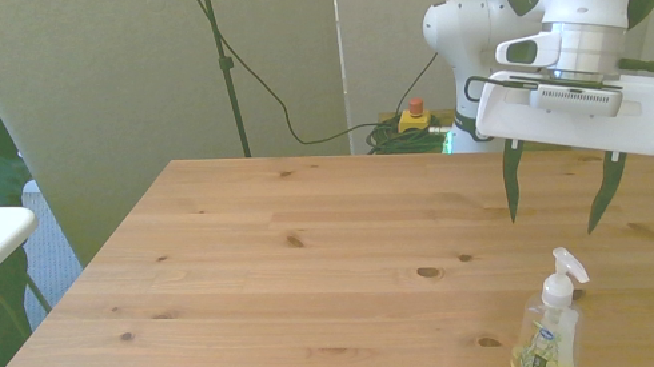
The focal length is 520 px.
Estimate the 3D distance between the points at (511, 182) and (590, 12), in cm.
19.4
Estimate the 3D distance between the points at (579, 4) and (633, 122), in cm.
13.2
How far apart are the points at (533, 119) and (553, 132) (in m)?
0.026
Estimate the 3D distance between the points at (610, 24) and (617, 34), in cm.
1.3
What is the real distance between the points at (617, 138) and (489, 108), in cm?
13.7
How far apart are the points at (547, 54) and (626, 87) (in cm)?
8.8
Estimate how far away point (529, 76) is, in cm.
54.5
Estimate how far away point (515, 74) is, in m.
0.549
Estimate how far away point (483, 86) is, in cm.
56.5
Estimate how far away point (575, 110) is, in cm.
55.1
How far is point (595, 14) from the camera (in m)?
0.501
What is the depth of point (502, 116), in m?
0.573
